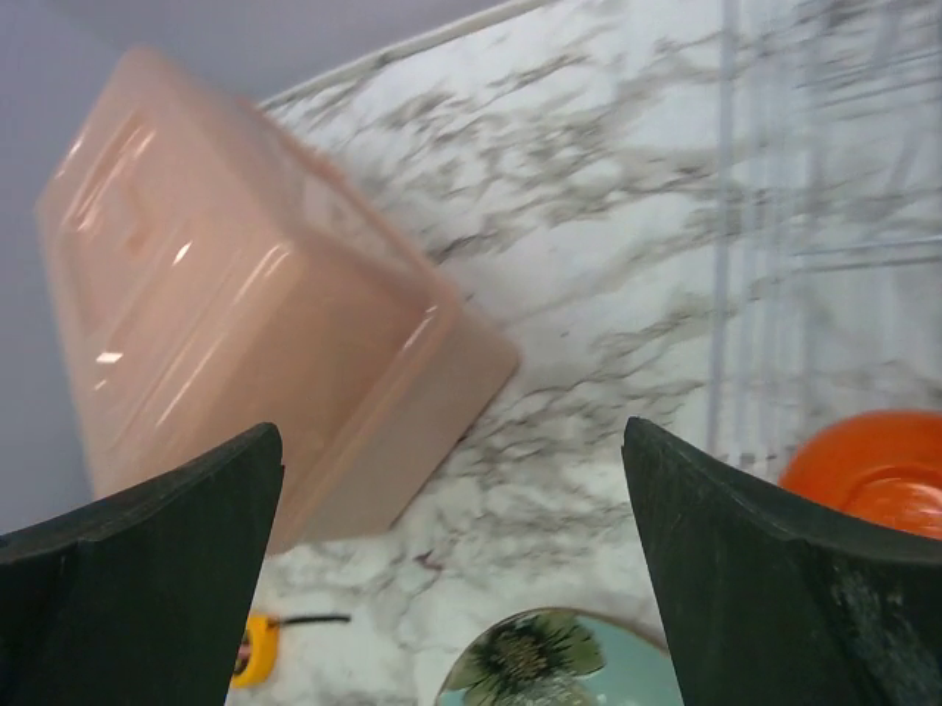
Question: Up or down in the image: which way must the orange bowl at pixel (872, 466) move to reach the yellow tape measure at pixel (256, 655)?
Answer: Down

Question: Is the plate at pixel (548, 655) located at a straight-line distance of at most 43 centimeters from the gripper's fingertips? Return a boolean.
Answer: True

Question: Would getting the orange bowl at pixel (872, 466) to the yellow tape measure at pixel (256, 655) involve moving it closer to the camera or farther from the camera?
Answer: Farther

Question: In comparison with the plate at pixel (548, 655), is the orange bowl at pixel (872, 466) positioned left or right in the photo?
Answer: Right

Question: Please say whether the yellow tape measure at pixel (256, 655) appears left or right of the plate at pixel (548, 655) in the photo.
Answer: Left

